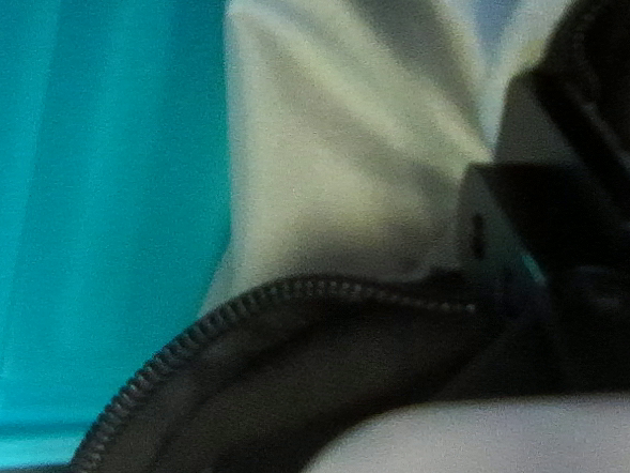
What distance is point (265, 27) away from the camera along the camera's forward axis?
17.8 centimetres

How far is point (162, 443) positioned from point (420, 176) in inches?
2.27

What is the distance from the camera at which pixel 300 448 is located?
116 millimetres

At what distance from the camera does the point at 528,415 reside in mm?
97

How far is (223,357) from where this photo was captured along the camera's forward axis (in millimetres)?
155

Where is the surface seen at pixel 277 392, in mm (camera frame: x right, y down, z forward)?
(-6, 21, 157)

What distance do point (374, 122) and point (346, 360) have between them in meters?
0.042

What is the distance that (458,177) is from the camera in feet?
0.582

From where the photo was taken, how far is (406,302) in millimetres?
156

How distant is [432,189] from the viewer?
0.587 feet

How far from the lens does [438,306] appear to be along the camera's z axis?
0.154 metres

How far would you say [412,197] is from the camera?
17.9cm

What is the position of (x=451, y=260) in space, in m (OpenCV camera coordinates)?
(0.019, 0.003, 0.170)

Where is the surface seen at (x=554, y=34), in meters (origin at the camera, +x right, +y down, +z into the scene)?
(0.030, -0.026, 0.146)

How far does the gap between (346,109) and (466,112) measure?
0.060 ft
